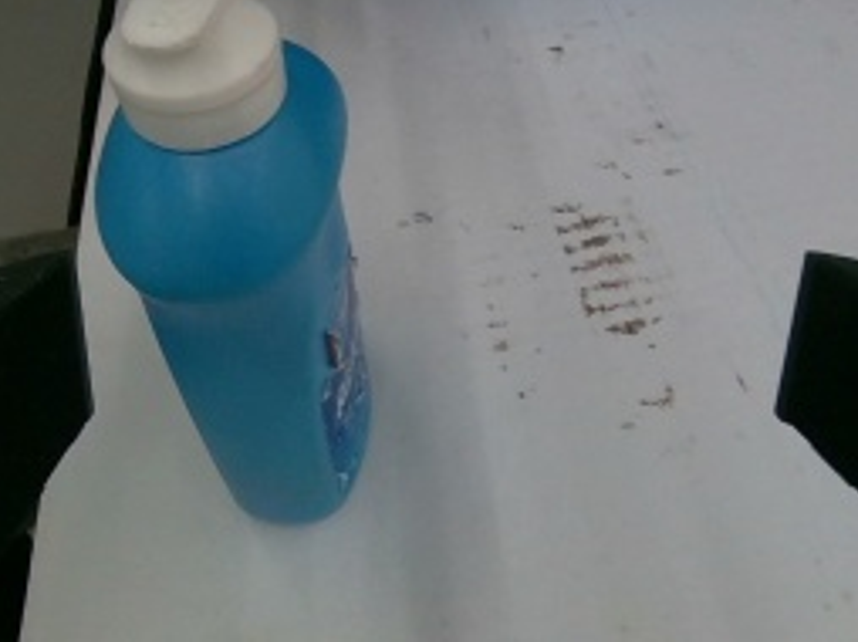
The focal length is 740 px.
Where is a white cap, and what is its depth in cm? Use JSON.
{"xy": [194, 59], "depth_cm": 12.5}
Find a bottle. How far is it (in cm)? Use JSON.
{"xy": [224, 153], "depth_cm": 14.0}
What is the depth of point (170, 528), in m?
0.267
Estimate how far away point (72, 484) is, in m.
0.277
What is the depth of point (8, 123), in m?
1.335
